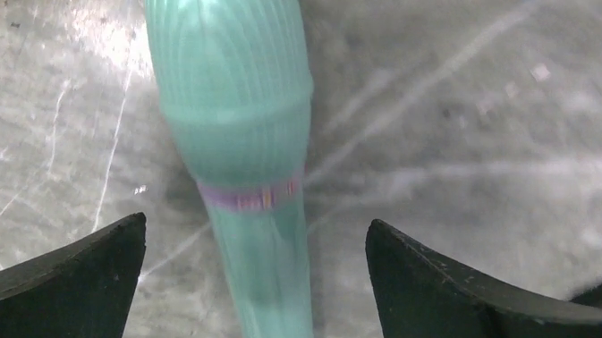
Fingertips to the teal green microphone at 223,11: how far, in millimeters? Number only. 83
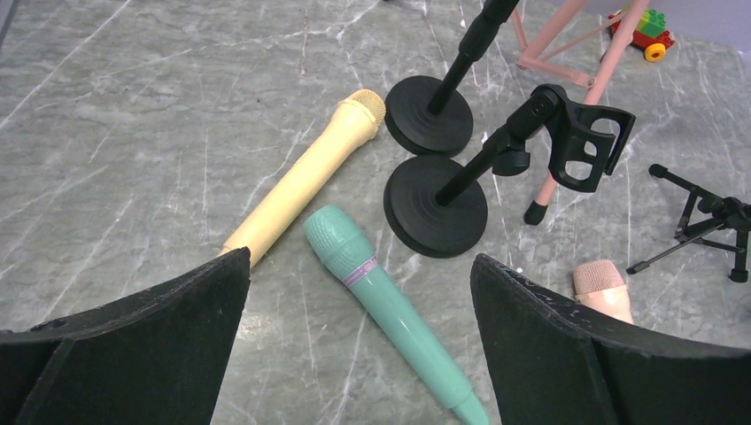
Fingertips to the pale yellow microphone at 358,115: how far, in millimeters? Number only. 255
